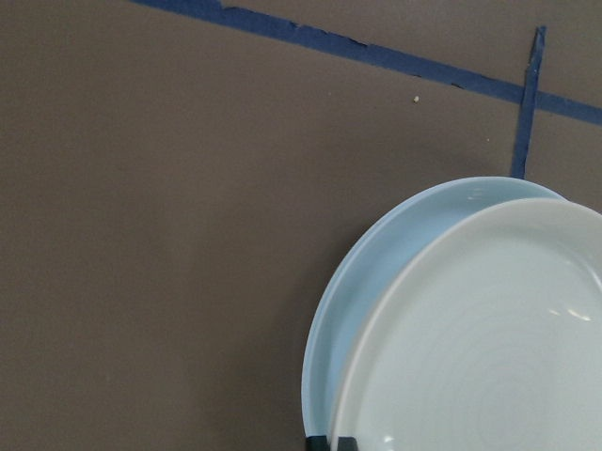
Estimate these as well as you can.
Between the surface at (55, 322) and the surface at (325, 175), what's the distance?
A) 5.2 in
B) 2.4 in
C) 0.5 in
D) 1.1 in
A
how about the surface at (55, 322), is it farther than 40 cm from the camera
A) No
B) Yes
A
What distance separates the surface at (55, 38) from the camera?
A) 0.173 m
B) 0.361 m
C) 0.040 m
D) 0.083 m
A
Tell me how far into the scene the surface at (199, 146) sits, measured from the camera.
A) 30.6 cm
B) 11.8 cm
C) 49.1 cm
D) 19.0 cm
D
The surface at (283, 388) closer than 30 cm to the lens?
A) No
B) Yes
B
